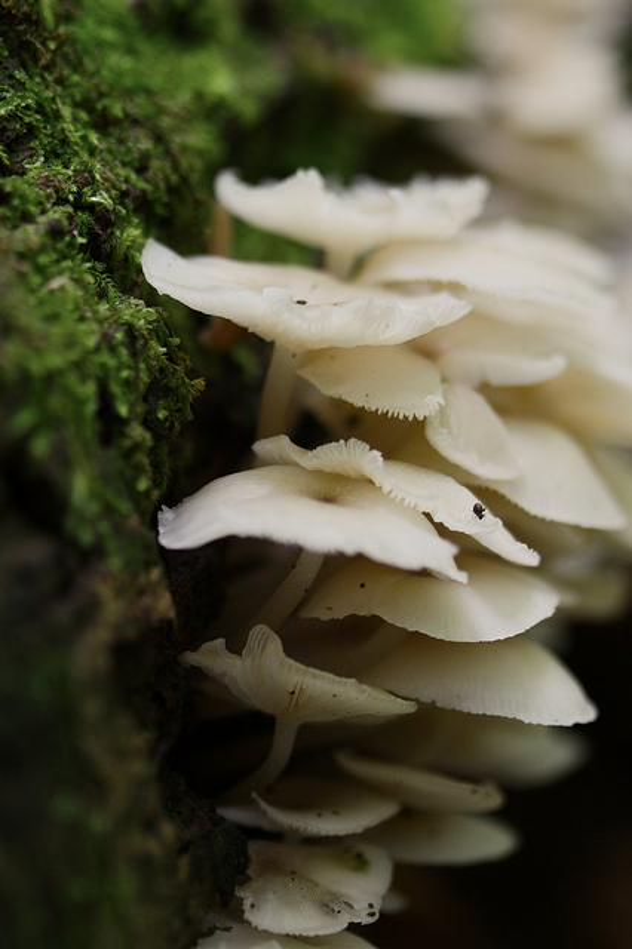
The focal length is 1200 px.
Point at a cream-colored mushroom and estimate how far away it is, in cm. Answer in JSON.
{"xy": [307, 525], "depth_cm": 13.5}
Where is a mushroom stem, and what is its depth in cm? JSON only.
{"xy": [276, 392], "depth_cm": 17.3}
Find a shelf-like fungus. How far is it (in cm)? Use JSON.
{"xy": [288, 694], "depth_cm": 15.1}
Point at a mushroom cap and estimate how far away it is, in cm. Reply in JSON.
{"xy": [297, 300], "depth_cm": 15.9}
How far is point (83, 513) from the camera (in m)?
0.129
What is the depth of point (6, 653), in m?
0.120
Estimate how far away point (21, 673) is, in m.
0.120
